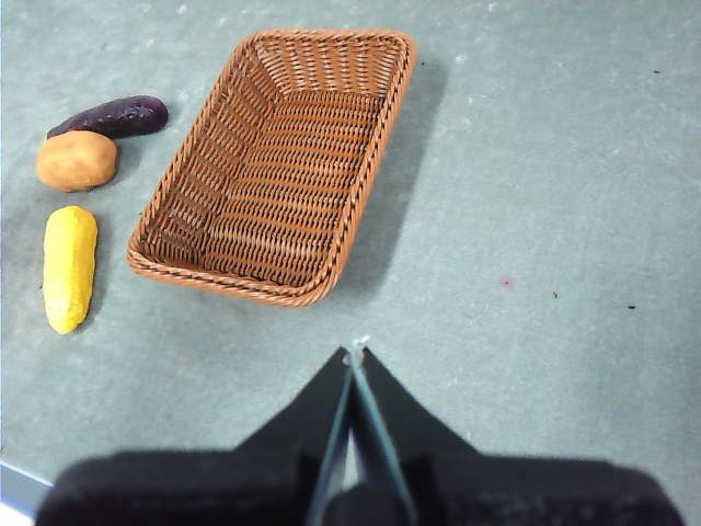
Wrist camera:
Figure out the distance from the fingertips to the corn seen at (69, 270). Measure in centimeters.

Approximately 41.8 centimeters.

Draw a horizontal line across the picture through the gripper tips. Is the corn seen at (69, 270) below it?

No.

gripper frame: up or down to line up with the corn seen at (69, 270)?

Down.

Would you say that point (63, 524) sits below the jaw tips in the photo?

Yes.

